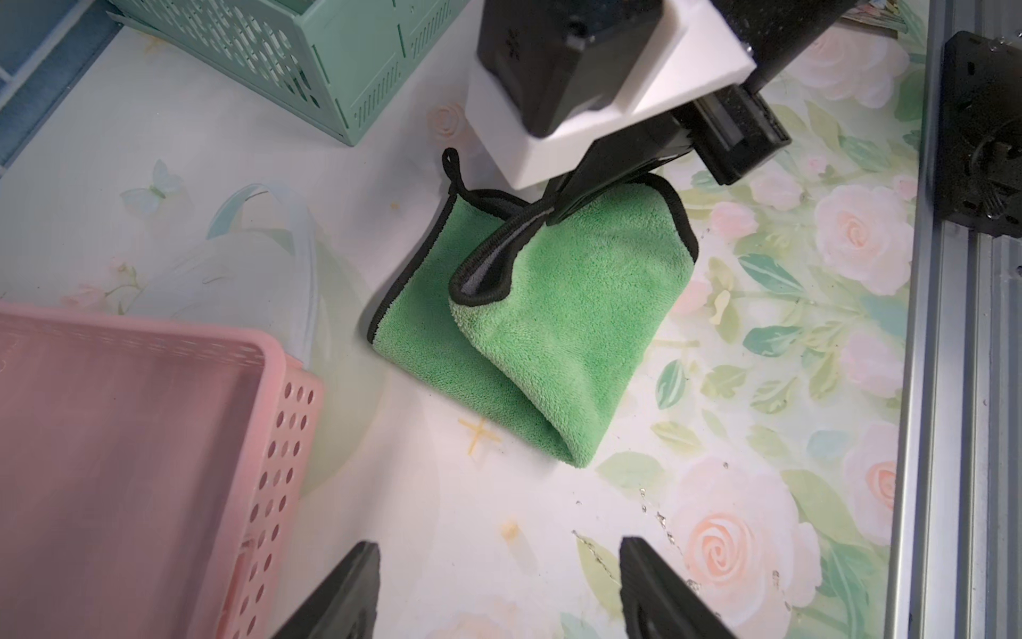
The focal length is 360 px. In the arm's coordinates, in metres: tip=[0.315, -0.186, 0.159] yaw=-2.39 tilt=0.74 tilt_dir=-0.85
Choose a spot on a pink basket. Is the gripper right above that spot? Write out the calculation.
Pink basket: pixel (157, 420)
Going straight down, the gripper lands at: (497, 474)
Error right in the image ≈ -0.225 m
Error up in the image ≈ 0.033 m
Image right, in the arm's axes = (cos(yaw), sin(yaw)) = (cos(-2.39), sin(-2.39)) = (-0.731, -0.683)
Image up, in the arm's axes = (-sin(yaw), cos(yaw)) = (0.683, -0.731)
Move = error right * image right + error up * image up = -0.225 * (-0.731, -0.683) + 0.033 * (0.683, -0.731) = (0.187, 0.130) m
New position = tip + move = (0.315, -0.186) + (0.187, 0.130) = (0.502, -0.056) m
Distance to move = sqrt(0.187^2 + 0.130^2) = 0.228 m
Lined up (within 0.02 m)? 0.228 >= 0.02, so no
